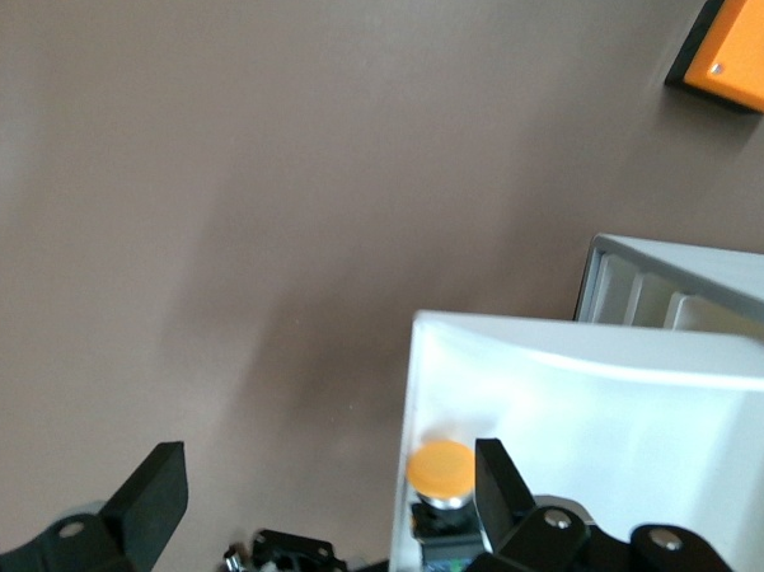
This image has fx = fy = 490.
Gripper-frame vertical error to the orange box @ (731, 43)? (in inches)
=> Up: 7.8in
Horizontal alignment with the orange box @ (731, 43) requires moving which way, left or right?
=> Right
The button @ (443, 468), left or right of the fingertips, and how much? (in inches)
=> Right: 2.1in
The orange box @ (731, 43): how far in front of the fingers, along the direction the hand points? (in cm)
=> Around 21.0cm
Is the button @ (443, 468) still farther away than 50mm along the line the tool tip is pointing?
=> Yes
